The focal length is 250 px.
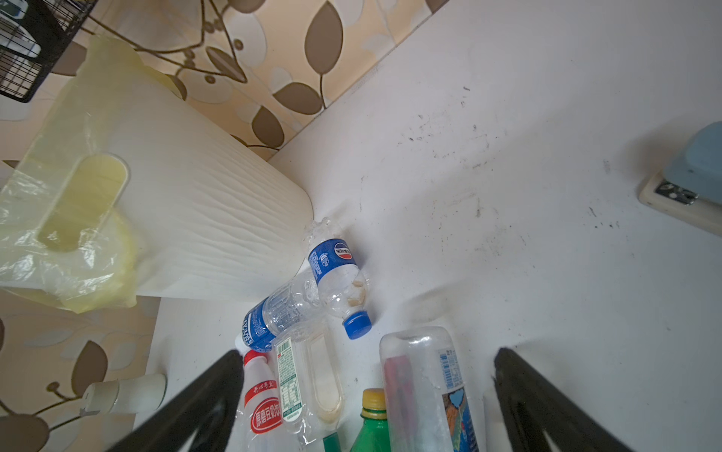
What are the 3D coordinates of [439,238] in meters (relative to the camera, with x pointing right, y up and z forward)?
(0.088, -0.019, 0.307)

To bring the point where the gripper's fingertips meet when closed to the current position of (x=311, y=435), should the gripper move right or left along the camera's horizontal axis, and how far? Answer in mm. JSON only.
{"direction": "left", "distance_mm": 59}

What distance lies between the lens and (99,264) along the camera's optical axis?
23.0cm

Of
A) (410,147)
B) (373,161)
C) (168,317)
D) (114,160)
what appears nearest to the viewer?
(114,160)

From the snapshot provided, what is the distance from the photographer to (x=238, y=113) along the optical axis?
541mm

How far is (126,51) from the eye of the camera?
26.6 cm

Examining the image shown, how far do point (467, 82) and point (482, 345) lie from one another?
322mm

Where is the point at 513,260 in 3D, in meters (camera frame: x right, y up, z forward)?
(0.148, -0.036, 0.256)

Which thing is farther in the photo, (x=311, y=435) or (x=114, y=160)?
(x=311, y=435)

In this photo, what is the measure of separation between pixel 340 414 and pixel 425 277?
0.181 meters

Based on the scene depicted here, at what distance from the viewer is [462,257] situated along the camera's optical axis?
285 mm

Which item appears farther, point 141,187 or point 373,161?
point 373,161

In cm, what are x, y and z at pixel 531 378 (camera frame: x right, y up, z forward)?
(4.9, -4.4, 7.6)

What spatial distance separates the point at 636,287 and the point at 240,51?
61.1 cm

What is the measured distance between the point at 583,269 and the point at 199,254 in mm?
396

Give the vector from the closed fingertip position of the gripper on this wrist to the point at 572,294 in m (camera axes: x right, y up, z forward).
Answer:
(0.179, -0.009, 0.125)

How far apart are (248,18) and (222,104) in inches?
6.55

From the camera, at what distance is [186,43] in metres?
0.431

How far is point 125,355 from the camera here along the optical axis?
66.9 cm

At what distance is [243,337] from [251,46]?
0.458 m

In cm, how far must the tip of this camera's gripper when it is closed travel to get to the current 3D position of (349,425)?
26.2

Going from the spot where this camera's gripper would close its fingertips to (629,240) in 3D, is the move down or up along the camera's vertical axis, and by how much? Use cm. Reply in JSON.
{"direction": "up", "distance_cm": 3.5}

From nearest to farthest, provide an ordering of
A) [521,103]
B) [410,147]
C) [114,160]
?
[114,160] → [521,103] → [410,147]

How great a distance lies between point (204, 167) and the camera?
0.956ft

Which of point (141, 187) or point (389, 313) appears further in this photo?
point (389, 313)

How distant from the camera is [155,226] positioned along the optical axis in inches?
10.10

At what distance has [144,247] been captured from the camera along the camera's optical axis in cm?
25.6
